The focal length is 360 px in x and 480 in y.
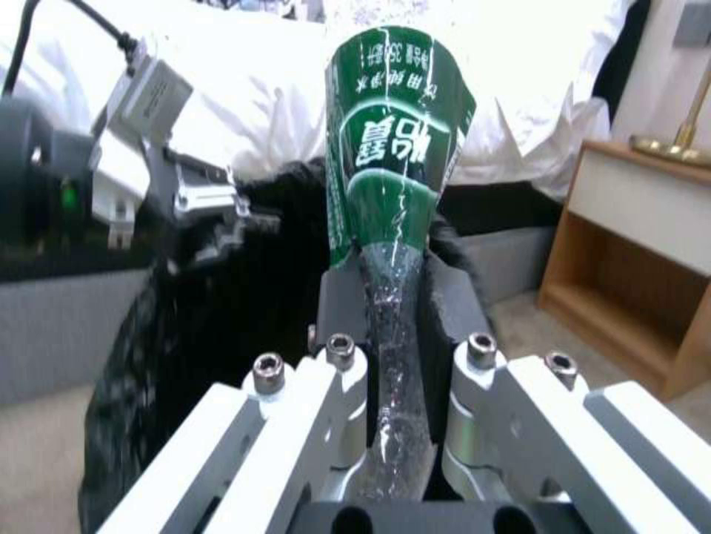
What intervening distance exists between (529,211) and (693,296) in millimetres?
506

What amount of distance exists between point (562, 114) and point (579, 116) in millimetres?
341

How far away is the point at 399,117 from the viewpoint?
0.121 m

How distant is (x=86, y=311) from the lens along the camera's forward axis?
649mm

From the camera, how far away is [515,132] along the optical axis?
911mm

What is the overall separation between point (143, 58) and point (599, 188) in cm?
116.4

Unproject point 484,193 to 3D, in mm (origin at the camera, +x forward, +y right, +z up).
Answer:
(1046, 373, 159)

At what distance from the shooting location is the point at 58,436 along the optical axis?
0.631 metres

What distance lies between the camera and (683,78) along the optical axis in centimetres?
110.8

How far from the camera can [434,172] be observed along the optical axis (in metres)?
0.123

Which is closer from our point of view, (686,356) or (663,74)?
(686,356)

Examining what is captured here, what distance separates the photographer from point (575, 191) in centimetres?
109.5

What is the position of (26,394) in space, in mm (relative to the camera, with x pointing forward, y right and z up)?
(647, -593, -172)

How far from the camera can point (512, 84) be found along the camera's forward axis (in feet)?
2.923

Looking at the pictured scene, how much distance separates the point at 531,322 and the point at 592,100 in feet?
1.959

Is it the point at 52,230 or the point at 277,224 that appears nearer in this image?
the point at 52,230

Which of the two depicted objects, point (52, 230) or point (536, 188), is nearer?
point (52, 230)

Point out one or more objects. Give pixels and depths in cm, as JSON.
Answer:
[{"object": "green label", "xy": [392, 149], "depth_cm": 12.0}]
